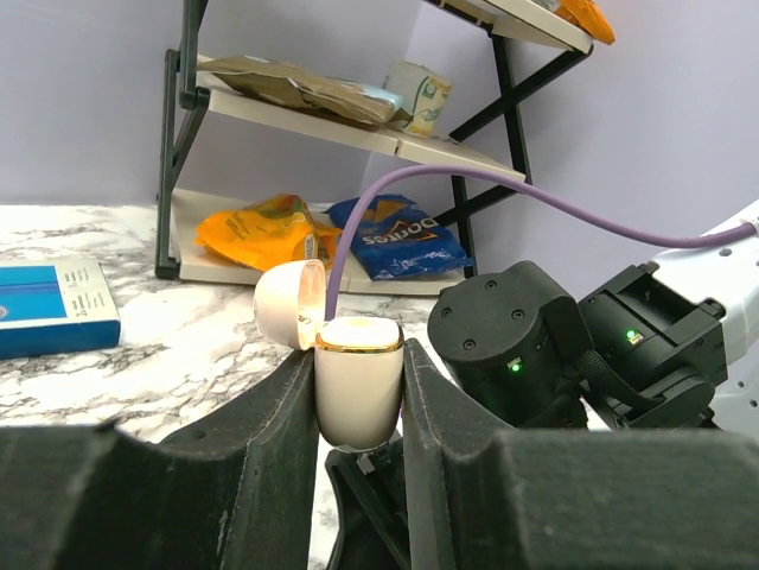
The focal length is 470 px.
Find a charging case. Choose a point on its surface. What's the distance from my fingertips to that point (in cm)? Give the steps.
Where the fingertips would meet: at (362, 349), depth ≈ 14.9 cm
Charging case: at (357, 349), depth ≈ 10.7 cm
Forward = object depth − fingertip depth = 10.7 − 14.9 = -4.2 cm
Right of the fingertips ≈ 0.1 cm
Down from the fingertips ≈ -0.5 cm
Total distance = √(forward² + right² + down²) = √((-4.2)² + 0.1² + (-0.5)²) = 4.2 cm
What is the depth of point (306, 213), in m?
0.635
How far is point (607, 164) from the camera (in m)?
0.740
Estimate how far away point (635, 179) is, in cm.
71.8
